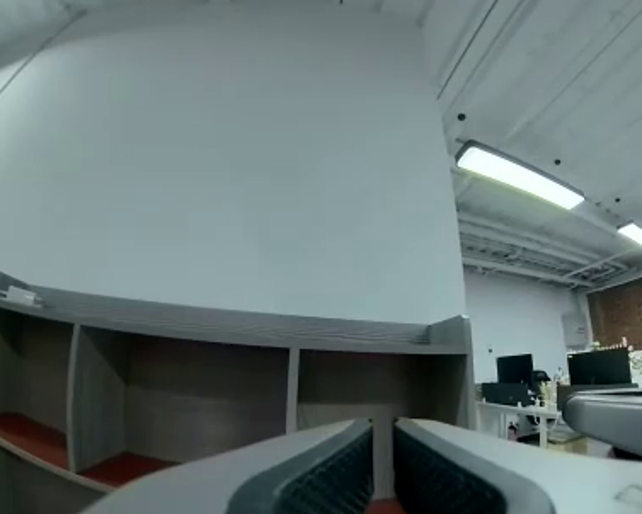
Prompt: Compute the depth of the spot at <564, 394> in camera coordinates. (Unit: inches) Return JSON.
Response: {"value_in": 54.7}

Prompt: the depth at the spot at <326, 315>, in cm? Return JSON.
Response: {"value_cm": 44.3}

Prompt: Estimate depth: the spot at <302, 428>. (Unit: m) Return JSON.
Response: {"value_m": 0.360}

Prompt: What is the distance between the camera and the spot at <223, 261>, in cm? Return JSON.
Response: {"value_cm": 47.2}

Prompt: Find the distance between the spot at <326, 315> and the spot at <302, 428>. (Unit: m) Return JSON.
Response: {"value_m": 0.192}

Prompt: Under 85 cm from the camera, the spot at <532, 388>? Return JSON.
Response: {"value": false}

